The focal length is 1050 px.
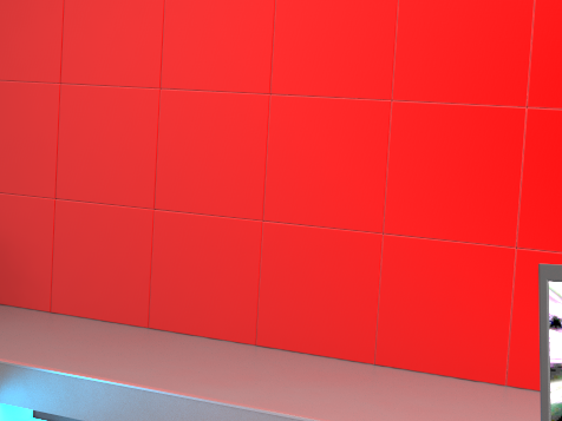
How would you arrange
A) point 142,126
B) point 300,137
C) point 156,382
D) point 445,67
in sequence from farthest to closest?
point 142,126
point 300,137
point 445,67
point 156,382

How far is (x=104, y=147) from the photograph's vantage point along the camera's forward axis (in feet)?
14.5

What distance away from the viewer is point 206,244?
424 centimetres

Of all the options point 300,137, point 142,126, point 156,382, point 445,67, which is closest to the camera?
point 156,382

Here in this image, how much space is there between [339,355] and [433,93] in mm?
1061

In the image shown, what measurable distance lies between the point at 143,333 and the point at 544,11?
2.02 meters

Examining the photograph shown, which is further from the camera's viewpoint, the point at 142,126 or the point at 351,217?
the point at 142,126

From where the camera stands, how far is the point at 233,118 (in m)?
4.16

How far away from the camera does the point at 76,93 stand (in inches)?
176

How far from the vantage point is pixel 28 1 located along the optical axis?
454 centimetres

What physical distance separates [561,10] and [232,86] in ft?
4.28

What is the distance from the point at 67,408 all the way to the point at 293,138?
1.31 m

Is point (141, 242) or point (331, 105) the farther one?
point (141, 242)

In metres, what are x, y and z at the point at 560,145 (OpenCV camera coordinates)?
(0.97, -0.23, 3.64)

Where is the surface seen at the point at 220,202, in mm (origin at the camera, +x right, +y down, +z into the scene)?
(-244, -34, 4208)

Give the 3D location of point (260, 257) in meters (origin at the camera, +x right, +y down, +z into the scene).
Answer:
(-0.08, 0.19, 4.15)

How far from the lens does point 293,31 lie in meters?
4.03

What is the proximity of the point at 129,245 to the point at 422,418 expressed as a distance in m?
1.62

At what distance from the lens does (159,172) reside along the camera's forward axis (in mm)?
4316

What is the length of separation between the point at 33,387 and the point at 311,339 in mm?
1070

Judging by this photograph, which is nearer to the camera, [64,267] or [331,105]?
[331,105]

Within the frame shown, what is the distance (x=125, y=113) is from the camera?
14.3 ft

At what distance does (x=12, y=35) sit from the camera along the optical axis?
15.1ft
